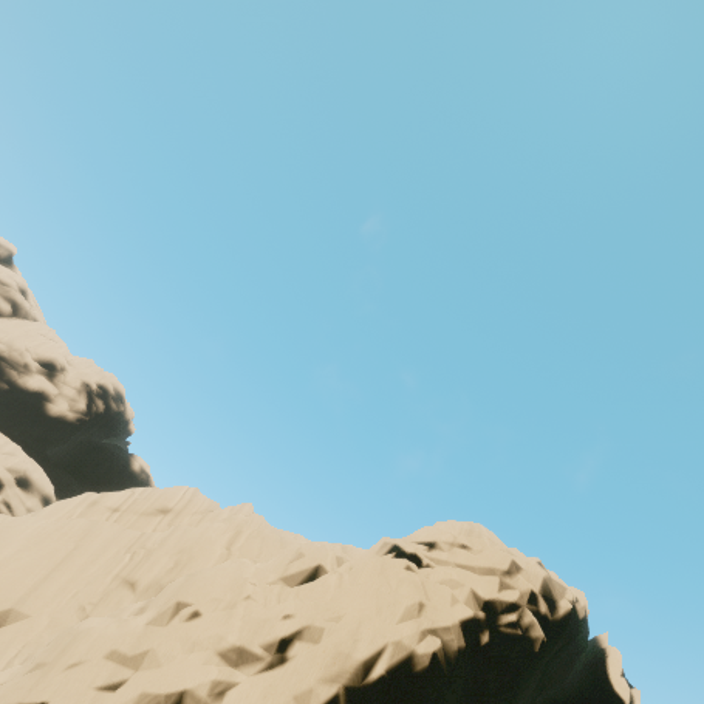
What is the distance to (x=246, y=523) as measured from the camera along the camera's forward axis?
25.6 meters

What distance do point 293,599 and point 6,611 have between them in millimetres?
13500

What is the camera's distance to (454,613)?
13.9m

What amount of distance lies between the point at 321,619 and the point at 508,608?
6.49m

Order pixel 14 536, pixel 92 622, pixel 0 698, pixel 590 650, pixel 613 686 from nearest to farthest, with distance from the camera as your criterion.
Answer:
1. pixel 0 698
2. pixel 92 622
3. pixel 613 686
4. pixel 590 650
5. pixel 14 536

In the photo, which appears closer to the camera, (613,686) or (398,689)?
(398,689)

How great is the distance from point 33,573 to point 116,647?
12.6 m

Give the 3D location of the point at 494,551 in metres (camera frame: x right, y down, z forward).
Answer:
(5.28, 7.47, 17.41)

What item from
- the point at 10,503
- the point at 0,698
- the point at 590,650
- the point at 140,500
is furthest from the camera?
the point at 10,503

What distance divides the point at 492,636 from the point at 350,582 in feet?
15.8

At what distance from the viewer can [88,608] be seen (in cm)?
2019

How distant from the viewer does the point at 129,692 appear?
1169 centimetres

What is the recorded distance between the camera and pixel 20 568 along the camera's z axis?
22257 mm

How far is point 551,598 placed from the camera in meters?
16.7

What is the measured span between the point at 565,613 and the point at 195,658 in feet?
41.3

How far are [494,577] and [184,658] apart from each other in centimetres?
1009

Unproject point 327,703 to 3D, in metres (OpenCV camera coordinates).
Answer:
(-0.59, 8.56, 11.09)

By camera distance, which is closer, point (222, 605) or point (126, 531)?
point (222, 605)

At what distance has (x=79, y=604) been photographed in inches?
817

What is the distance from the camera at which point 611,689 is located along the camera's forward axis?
17.2 metres

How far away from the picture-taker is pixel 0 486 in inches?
2476

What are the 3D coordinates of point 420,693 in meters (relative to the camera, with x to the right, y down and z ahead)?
(1.73, 8.67, 11.49)
